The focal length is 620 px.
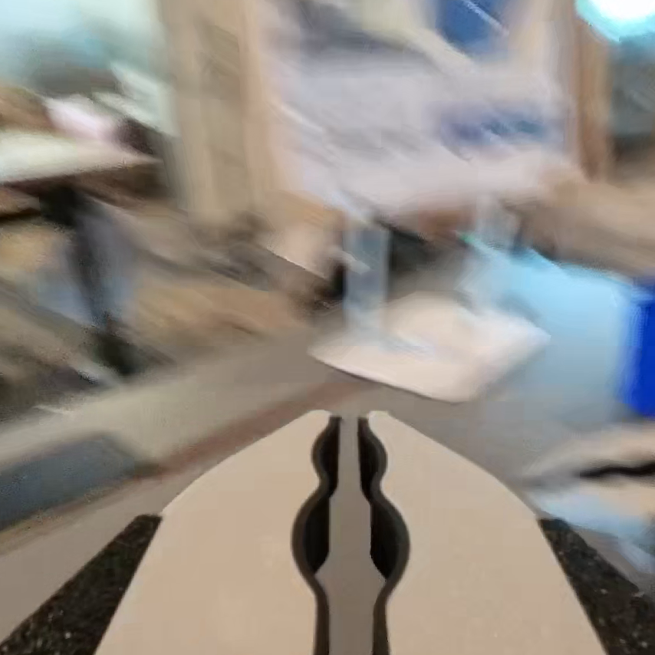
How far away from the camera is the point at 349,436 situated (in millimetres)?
538

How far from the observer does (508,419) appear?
0.554 m

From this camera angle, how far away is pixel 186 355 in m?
2.599

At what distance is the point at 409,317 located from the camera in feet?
2.619

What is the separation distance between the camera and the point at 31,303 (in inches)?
131.48

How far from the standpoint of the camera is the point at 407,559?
0.082m

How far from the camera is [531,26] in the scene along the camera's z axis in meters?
0.650

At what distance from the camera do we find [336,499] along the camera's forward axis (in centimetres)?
45.0

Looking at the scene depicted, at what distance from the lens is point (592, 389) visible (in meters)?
0.600
